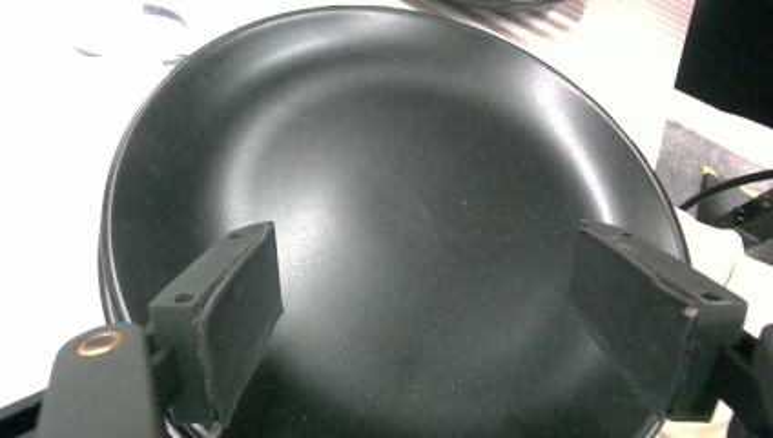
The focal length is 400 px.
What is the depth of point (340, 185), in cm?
16.2
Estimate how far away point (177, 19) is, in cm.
21.6
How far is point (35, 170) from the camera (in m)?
0.156
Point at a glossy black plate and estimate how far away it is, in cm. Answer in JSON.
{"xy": [361, 125], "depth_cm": 17.9}
